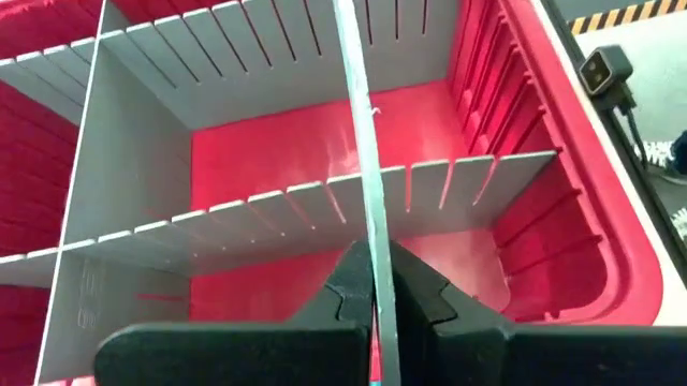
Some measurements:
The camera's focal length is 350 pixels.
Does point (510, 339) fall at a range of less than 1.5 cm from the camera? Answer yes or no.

no

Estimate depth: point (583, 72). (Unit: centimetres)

45.6

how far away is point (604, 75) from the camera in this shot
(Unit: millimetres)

425

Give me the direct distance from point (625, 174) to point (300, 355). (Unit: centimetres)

50.7

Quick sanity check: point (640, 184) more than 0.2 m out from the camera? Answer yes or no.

yes

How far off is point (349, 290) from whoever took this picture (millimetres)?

70

